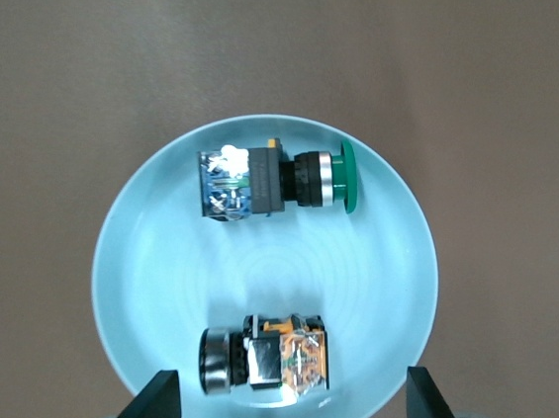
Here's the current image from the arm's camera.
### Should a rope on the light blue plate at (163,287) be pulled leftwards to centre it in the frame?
No

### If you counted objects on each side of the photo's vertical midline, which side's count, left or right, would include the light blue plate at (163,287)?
Left

